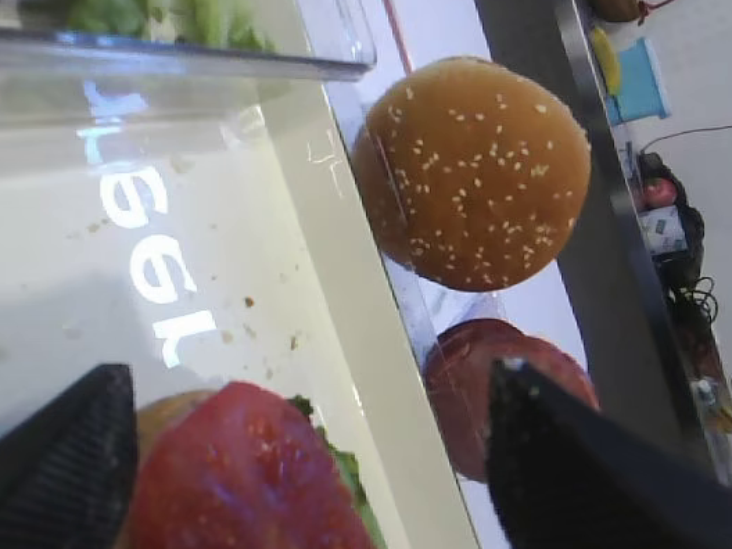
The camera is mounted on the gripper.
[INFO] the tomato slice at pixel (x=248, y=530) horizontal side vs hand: left
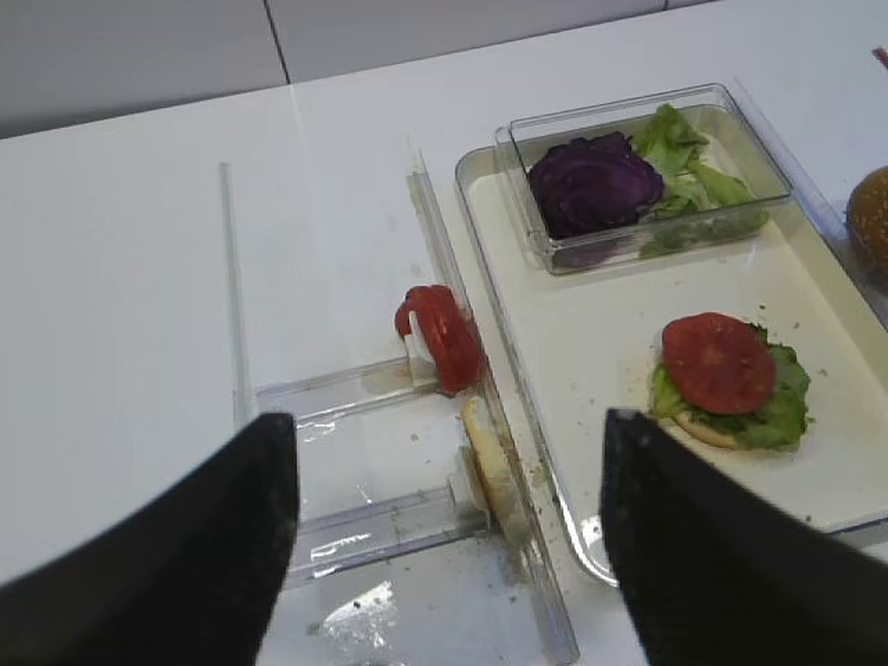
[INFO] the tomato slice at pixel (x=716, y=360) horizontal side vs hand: right
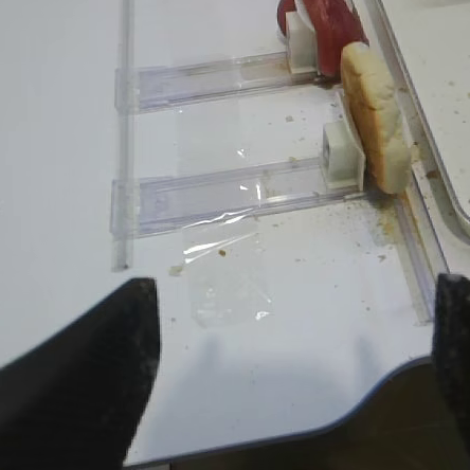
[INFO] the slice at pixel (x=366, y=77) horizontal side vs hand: right
